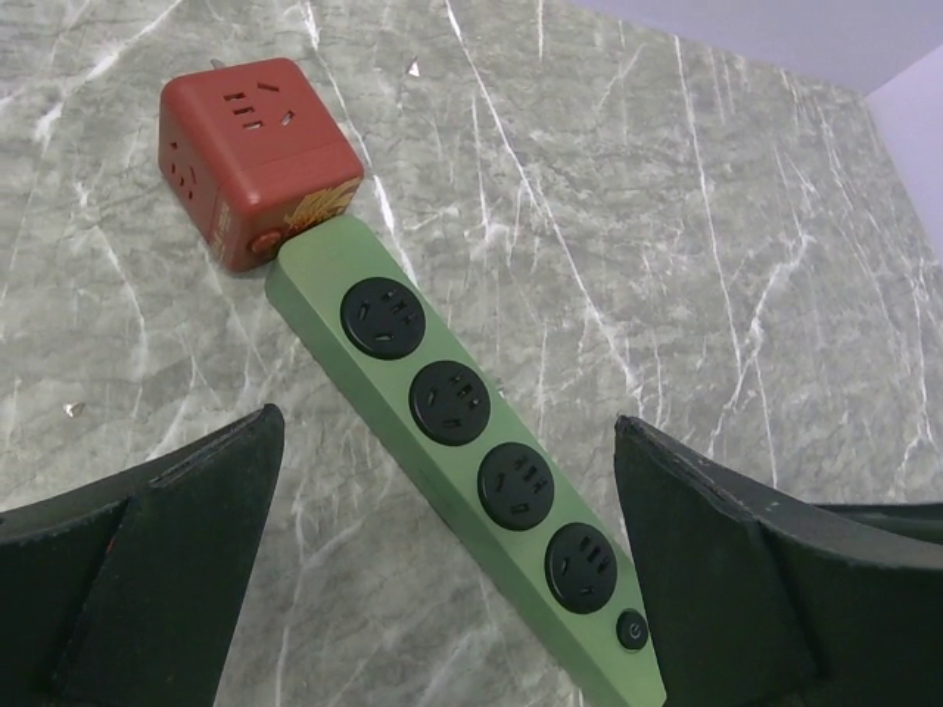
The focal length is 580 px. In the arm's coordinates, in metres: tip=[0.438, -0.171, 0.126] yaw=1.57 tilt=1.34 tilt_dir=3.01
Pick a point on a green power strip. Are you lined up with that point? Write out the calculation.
Green power strip: at (385, 346)
Going straight down, the gripper lands at: (331, 495)
Error right in the image ~ 0.006 m
Error up in the image ~ 0.054 m
Image right, in the arm's axes = (cos(yaw), sin(yaw)) = (cos(1.57), sin(1.57)) = (0.001, 1.000)
Image up, in the arm's axes = (-sin(yaw), cos(yaw)) = (-1.000, 0.001)
Move = error right * image right + error up * image up = 0.006 * (0.001, 1.000) + 0.054 * (-1.000, 0.001) = (-0.054, 0.006) m
Goal = tip + move = (0.438, -0.171) + (-0.054, 0.006) = (0.384, -0.165) m
Length of the move = sqrt((-0.054)**2 + 0.006**2) = 0.054 m
Lined up (within 0.02 m)? 0.054 >= 0.02, so no
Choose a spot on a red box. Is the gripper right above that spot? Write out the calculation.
Red box: at (260, 165)
Going straight down, the gripper lands at: (331, 495)
Error right in the image ~ -0.055 m
Error up in the image ~ 0.101 m
Image right, in the arm's axes = (cos(yaw), sin(yaw)) = (cos(1.57), sin(1.57)) = (0.001, 1.000)
Image up, in the arm's axes = (-sin(yaw), cos(yaw)) = (-1.000, 0.001)
Move = error right * image right + error up * image up = -0.055 * (0.001, 1.000) + 0.101 * (-1.000, 0.001) = (-0.101, -0.055) m
Goal = tip + move = (0.438, -0.171) + (-0.101, -0.055) = (0.337, -0.226) m
Length of the move = sqrt((-0.101)**2 + (-0.055)**2) = 0.115 m
Lined up (within 0.02 m)? 0.115 >= 0.02, so no
